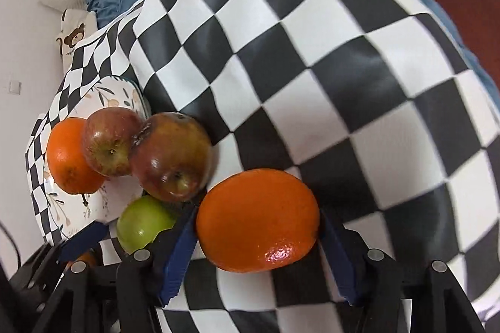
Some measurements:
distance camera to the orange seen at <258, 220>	0.094 m.
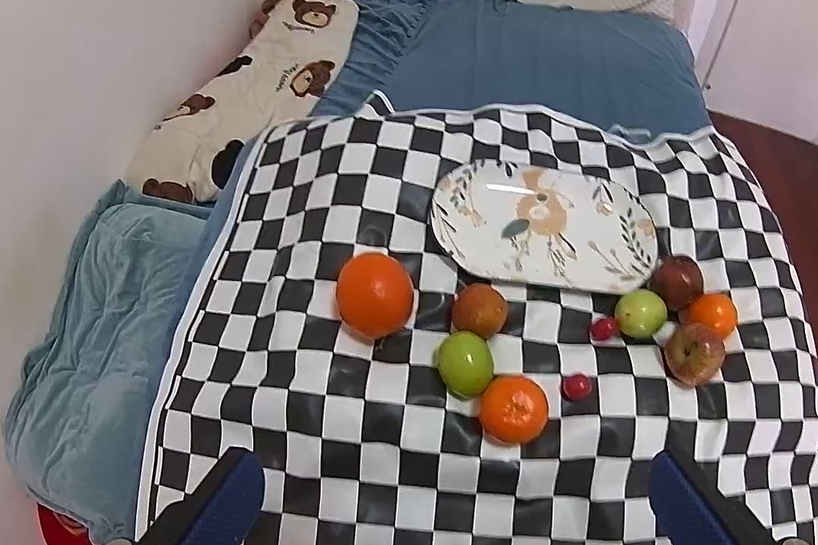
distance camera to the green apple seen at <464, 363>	0.435 m.
